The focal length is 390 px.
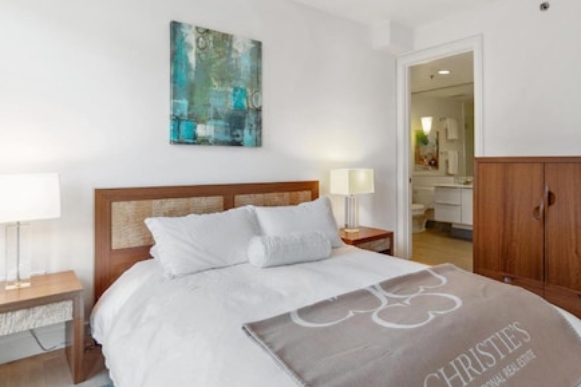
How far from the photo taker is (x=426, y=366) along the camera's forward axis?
129cm

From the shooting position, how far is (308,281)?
82.1 inches

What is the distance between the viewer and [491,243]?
124 inches

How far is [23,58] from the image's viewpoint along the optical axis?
2434mm

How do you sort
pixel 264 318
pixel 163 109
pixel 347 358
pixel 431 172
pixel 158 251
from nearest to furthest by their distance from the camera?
pixel 347 358, pixel 264 318, pixel 158 251, pixel 163 109, pixel 431 172

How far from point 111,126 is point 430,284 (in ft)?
7.31

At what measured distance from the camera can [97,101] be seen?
266cm

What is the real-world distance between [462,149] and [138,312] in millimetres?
6778

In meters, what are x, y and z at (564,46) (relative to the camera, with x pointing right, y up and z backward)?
(2.26, 1.21, -2.97)

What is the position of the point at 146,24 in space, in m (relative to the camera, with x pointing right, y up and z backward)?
(-1.00, 1.19, -2.79)

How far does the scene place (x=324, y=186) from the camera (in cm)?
379

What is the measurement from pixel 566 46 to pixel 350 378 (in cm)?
325

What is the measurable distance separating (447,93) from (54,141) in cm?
610

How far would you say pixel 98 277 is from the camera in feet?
8.80

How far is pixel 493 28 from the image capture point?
342 cm

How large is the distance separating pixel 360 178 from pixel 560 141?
170 cm

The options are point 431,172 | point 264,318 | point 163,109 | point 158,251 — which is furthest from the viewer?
point 431,172

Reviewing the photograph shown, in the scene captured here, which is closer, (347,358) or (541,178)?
(347,358)

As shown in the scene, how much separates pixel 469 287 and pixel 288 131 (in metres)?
2.11

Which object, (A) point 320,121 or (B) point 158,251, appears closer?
(B) point 158,251

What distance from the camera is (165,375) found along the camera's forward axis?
1.43 meters

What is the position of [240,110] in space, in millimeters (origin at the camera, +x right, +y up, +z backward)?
(-394, 678, -3188)

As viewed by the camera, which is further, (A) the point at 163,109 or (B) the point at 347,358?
(A) the point at 163,109
